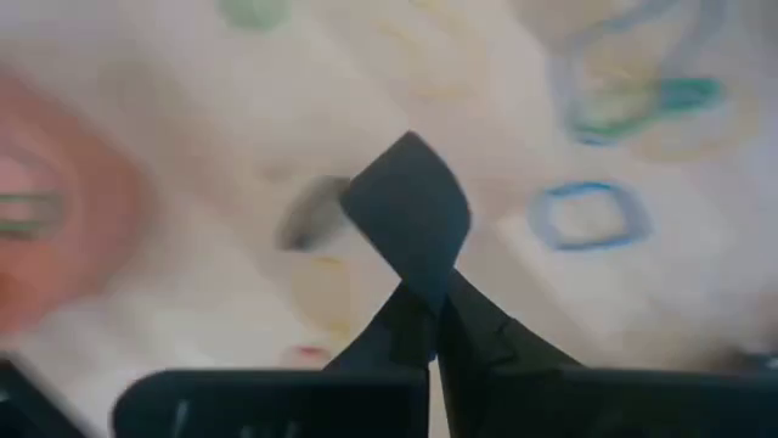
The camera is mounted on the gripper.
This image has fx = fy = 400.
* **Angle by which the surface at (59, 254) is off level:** 8 degrees
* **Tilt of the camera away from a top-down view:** 9 degrees
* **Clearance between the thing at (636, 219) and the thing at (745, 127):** 2.1 centimeters
